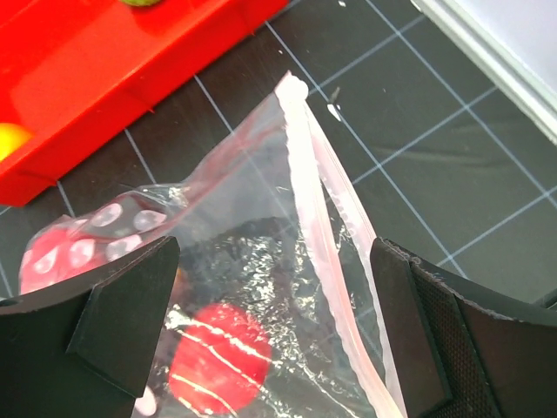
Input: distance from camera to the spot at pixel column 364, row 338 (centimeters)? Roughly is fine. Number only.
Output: 31
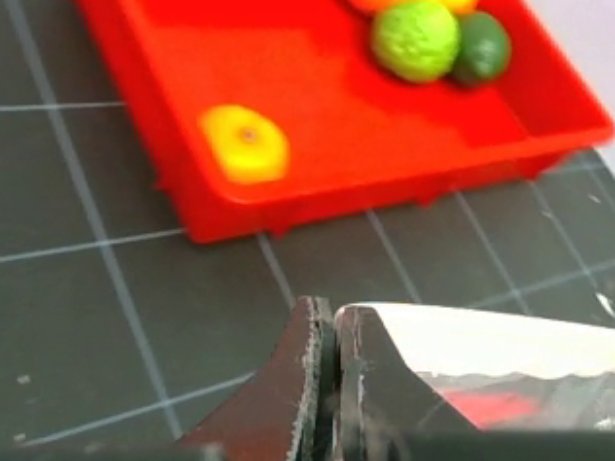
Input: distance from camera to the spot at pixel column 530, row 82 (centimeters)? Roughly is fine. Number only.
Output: 74
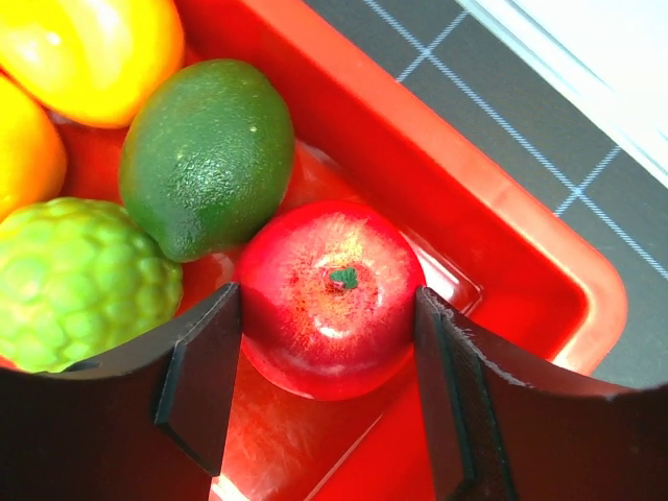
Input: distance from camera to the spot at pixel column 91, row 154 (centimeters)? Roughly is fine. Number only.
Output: 20
